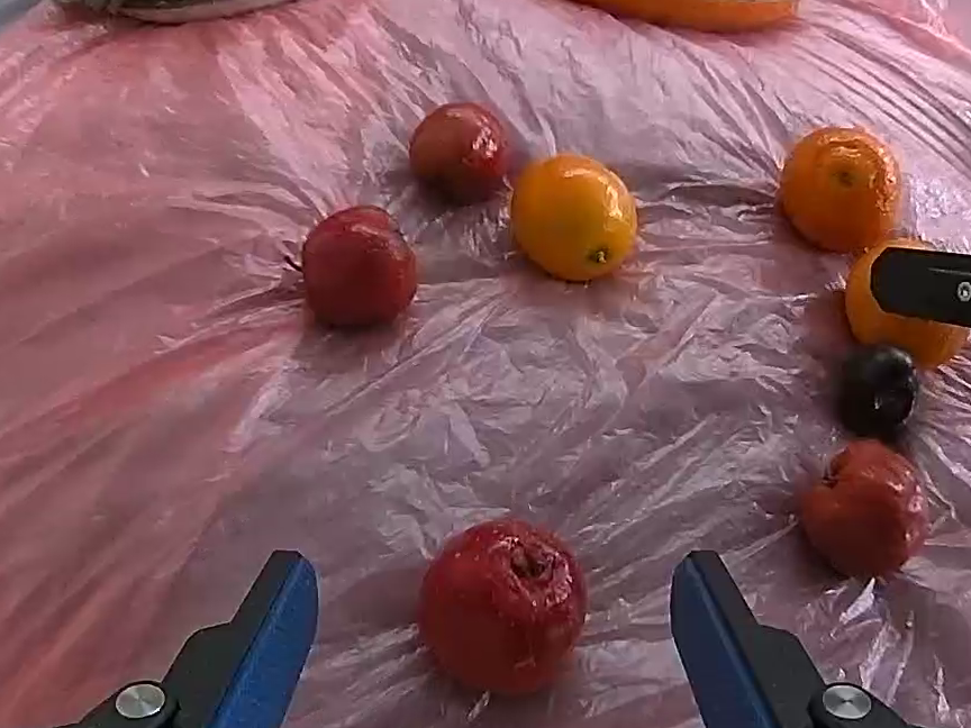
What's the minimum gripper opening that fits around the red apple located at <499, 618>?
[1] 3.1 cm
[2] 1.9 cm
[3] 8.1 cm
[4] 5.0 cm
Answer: [1] 3.1 cm
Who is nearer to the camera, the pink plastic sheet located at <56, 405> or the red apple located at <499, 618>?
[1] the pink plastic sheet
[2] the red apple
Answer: [2] the red apple
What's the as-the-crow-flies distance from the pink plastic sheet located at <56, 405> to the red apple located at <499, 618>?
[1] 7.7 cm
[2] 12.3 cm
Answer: [2] 12.3 cm
